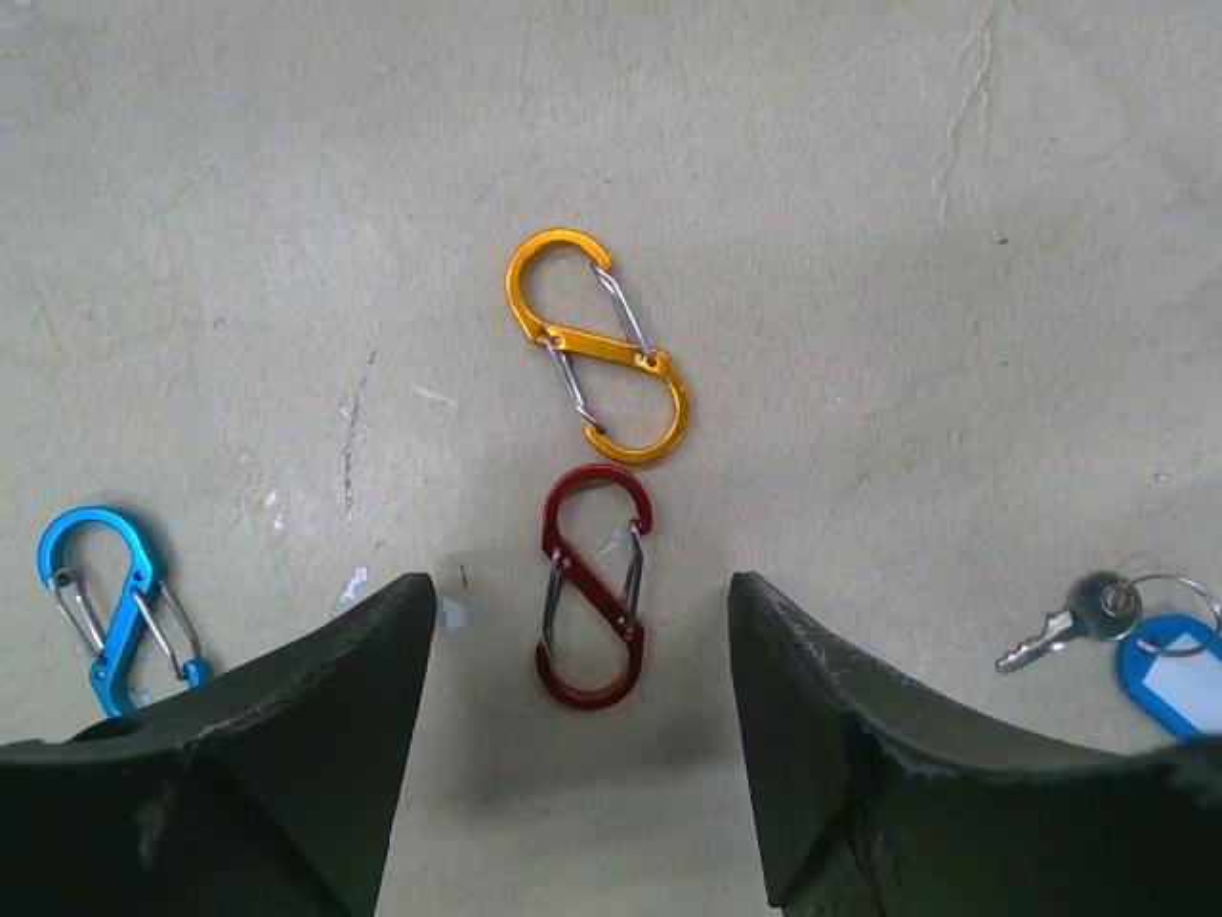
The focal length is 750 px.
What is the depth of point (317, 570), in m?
0.157
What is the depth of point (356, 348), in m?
0.155
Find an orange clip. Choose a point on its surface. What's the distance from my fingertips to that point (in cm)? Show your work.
Where the fingertips would meet: pixel (579, 590), depth ≈ 14.8 cm
Orange clip: pixel (562, 342), depth ≈ 15.0 cm
Forward = object depth - fingertip depth = 15.0 - 14.8 = 0.2 cm
Right of the fingertips ≈ -0.4 cm
Down from the fingertips ≈ -4.9 cm
Total distance = √(forward² + right² + down²) = √(0.2² + (-0.4)² + (-4.9)²) = 4.9 cm
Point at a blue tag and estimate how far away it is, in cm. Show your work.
Position in the image: (1177, 692)
Opposite edges: (1169, 616), (1169, 730)
Apparent size = 730 - 616 = 114 px
Physical size ≈ 2.5 cm
Depth = focal length · physical size / apparent size = 750 · 2.5 / 114 = 16.4 cm
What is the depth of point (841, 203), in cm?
15.3
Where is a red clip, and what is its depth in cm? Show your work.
Position in the image: (617, 610)
Opposite edges: (585, 709), (601, 465)
Apparent size = √((601 - 585)² + (709 - 465)²) = 245 px
Physical size ≈ 5.1 cm
Depth = focal length · physical size / apparent size = 750 · 5.1 / 245 = 15.6 cm
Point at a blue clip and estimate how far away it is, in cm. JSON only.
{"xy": [111, 644], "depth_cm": 15.2}
